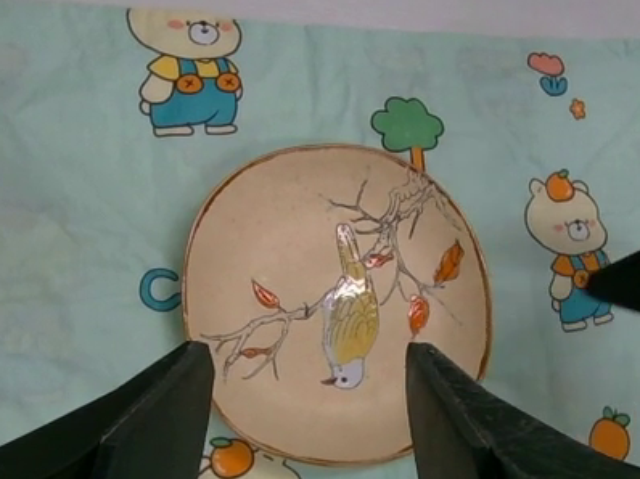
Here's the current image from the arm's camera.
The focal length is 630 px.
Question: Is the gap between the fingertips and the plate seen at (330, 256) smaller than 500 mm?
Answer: Yep

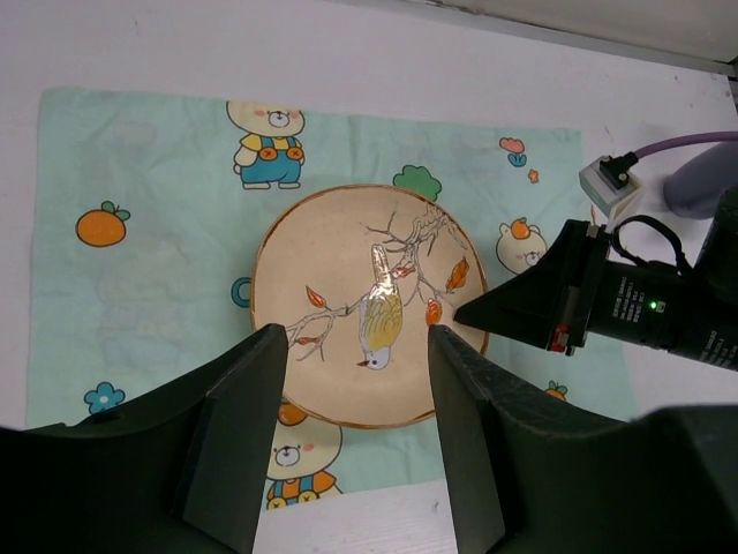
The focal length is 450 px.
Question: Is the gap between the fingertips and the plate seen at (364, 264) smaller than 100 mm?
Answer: Nope

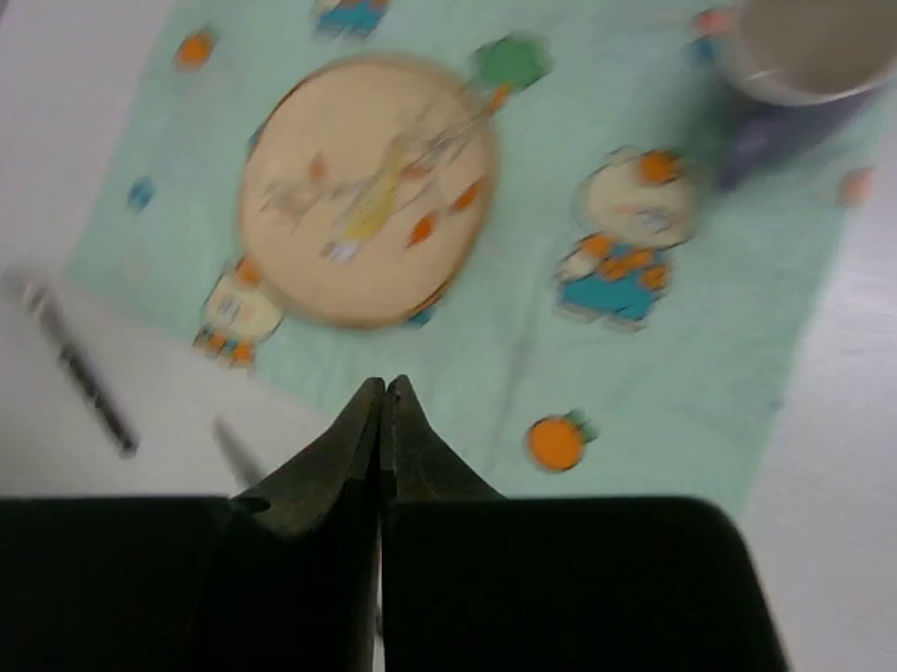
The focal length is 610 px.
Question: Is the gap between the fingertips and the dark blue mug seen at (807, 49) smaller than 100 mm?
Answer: Nope

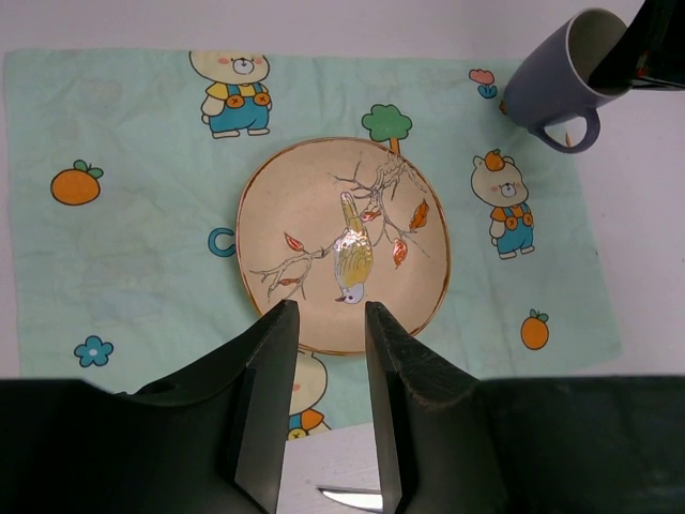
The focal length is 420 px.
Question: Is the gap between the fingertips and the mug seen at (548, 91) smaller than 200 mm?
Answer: Nope

